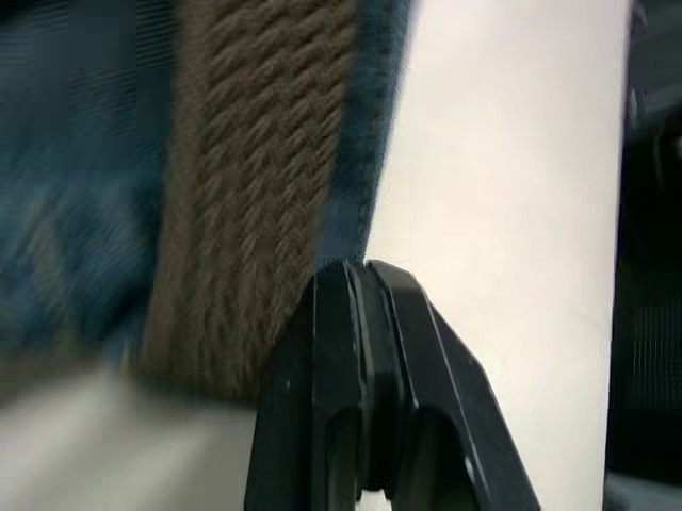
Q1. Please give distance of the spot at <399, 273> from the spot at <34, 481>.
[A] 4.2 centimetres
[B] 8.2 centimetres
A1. [B]

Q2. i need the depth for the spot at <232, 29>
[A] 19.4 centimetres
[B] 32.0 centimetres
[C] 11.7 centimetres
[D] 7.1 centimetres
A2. [D]

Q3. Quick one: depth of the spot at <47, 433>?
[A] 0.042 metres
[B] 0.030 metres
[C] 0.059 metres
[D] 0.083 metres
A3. [D]

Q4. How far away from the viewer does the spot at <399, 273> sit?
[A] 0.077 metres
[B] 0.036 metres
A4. [A]

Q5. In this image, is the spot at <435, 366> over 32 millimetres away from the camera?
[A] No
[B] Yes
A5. [B]

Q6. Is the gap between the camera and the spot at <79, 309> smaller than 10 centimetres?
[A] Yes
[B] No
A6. [A]

